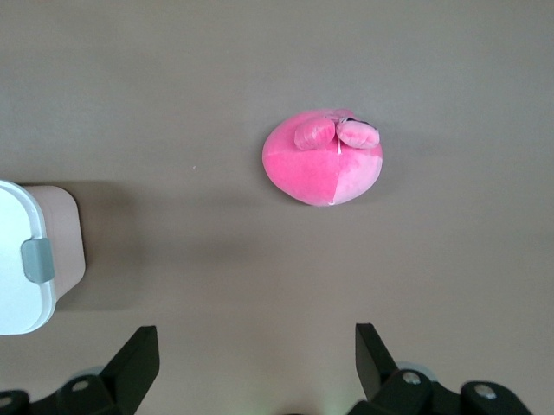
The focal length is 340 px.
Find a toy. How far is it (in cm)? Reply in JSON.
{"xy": [322, 156], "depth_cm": 45.0}
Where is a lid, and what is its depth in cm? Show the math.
Location: (28, 294)
Edges: (27, 192), (27, 332)
Apparent size = 332 - 192 = 140 px
Physical size ~ 21.5 cm
Depth = focal length * physical size / apparent size = 340 * 21.5 / 140 = 52.2 cm
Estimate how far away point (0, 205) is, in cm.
46.8
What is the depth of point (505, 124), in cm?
58.3
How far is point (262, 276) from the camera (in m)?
0.64
